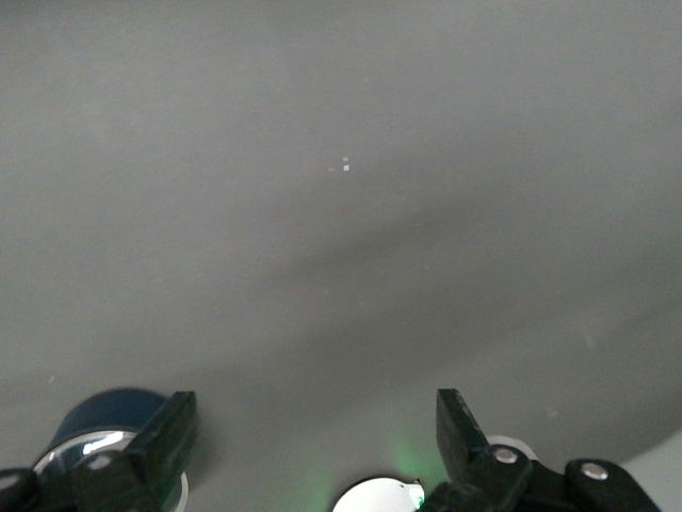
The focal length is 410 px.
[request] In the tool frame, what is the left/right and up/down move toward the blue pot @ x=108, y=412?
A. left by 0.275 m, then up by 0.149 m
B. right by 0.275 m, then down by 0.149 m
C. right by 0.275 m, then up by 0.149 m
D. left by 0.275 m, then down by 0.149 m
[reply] D.
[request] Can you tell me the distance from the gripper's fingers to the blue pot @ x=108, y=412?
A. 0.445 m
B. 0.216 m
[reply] A.
